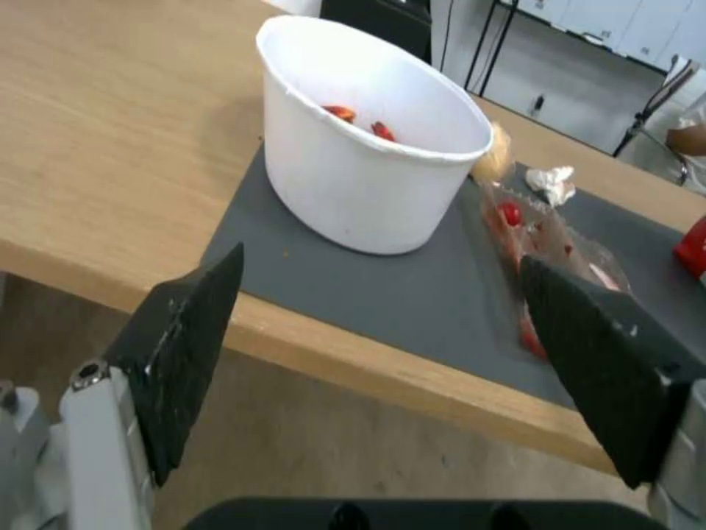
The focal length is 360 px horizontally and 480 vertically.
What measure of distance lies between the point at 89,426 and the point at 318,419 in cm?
106.7

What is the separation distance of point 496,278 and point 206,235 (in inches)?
10.60

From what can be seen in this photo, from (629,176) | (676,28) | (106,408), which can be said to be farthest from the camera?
(676,28)

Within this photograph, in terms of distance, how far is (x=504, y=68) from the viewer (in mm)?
2938

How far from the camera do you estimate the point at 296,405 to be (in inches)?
43.12

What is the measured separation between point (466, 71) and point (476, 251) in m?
2.960

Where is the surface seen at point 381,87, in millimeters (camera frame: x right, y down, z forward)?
(36, -159, 426)

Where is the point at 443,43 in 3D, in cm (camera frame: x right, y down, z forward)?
(74.4, -134.2, 286.8)

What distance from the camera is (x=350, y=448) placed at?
1.052m

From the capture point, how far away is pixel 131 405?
0.242 feet

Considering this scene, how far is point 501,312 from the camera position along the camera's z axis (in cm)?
32.3

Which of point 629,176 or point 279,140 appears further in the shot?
point 629,176

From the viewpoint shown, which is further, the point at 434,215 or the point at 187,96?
the point at 187,96

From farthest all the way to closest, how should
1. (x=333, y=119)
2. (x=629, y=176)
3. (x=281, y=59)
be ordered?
(x=629, y=176), (x=281, y=59), (x=333, y=119)

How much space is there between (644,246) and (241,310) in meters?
0.583

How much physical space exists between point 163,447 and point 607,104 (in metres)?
3.839

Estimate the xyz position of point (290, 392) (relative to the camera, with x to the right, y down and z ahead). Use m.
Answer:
(-0.190, 0.295, 1.116)

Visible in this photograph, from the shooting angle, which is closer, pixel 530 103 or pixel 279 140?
pixel 279 140

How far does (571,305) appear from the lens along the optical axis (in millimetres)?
100

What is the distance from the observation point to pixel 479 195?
46.4 centimetres

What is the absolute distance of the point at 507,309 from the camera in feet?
1.078

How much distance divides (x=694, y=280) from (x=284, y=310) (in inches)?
23.10

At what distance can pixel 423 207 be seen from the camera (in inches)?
11.56
